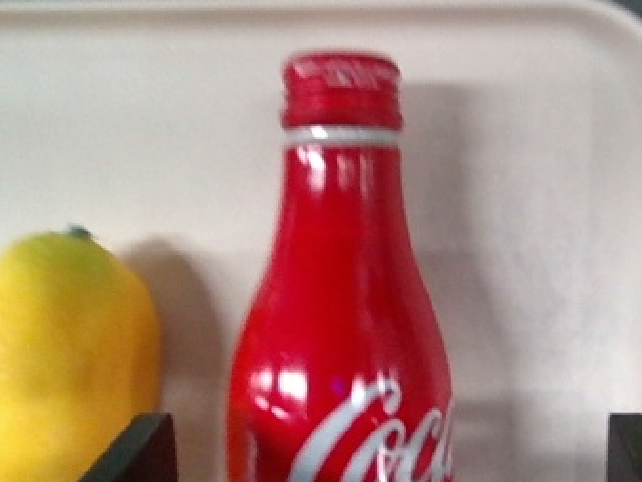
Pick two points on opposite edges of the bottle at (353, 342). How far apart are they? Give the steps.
Physical size ≈ 4.5 cm
Opposite edges: (239, 342), (442, 342)
Size in pixels = 442 - 239 = 203 px
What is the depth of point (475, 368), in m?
0.194
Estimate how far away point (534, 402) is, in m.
0.191
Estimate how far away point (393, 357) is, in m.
0.154
